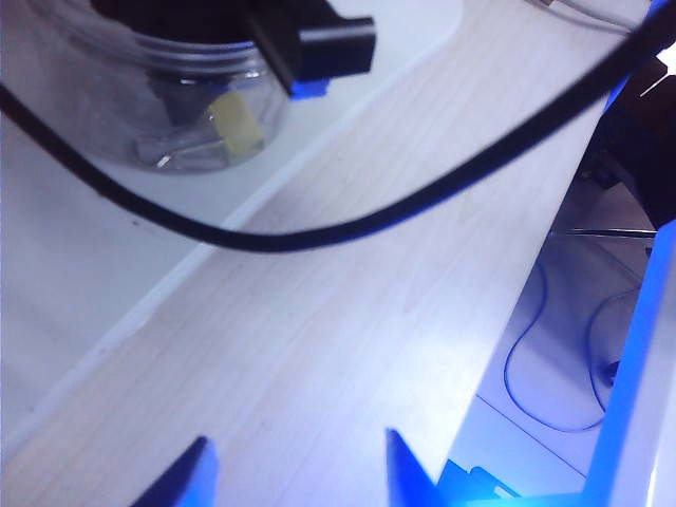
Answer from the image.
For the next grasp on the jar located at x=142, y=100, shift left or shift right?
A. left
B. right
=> A
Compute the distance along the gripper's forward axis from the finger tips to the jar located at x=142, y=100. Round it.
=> 4 inches.
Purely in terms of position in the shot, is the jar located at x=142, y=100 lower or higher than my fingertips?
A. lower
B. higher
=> B
